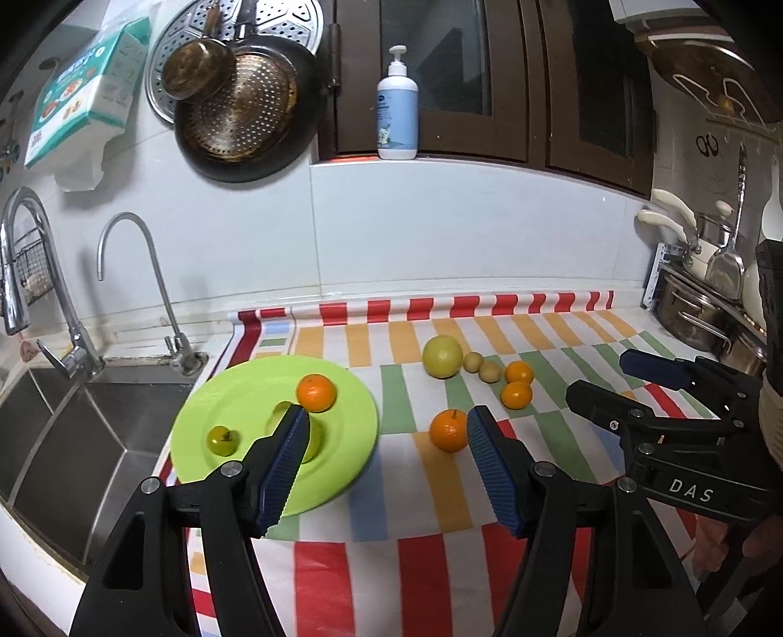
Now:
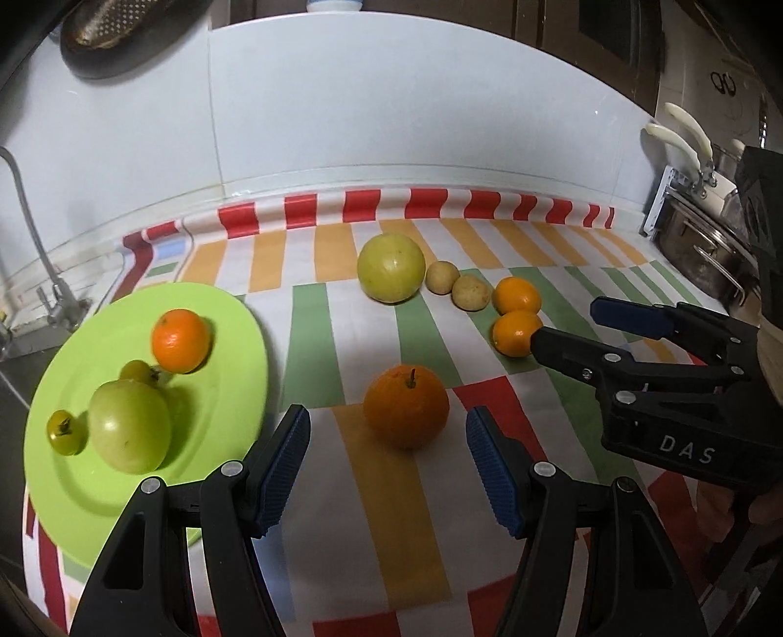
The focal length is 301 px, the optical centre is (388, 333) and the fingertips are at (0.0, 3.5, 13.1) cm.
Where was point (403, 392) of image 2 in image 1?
[449, 421]
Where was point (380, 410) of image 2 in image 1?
[437, 433]
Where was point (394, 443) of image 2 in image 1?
[443, 449]
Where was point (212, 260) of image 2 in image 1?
[315, 341]
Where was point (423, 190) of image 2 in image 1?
[462, 297]
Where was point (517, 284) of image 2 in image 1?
[520, 365]
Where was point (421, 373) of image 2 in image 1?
[459, 412]
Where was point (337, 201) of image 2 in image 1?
[404, 305]
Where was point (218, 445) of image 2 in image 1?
[347, 454]
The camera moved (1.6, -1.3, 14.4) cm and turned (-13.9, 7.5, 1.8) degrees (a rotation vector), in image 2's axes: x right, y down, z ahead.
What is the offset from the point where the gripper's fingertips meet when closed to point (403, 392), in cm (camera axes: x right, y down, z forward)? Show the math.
In image 1: (449, 421)
Lens distortion: too large to triangulate
Depth by eye ~ 12.9 cm
Right of the camera = (x - centre x) * depth / focal length = (403 - 388) * 12.9 / 301 = 0.6 cm
Down from the camera = (y - centre y) * depth / focal length = (392 - 333) * 12.9 / 301 = 2.5 cm
Offset = (right, down, depth) - fingertips = (0.6, 2.5, 12.9) - (0.0, 3.5, 13.1) = (0.6, -1.0, -0.2) cm
Between the fingers? yes
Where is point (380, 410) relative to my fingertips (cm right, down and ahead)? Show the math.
In image 1: (437, 433)
Lens distortion: too large to triangulate
Depth by eye ~ 13.1 cm
Right of the camera ~ -0.3 cm
Down from the camera ~ 3.5 cm
Offset = (right, down, depth) - fingertips = (-0.3, 3.5, 13.1) - (0.0, 3.5, 13.1) = (-0.3, 0.0, 0.0) cm
Between the fingers? yes
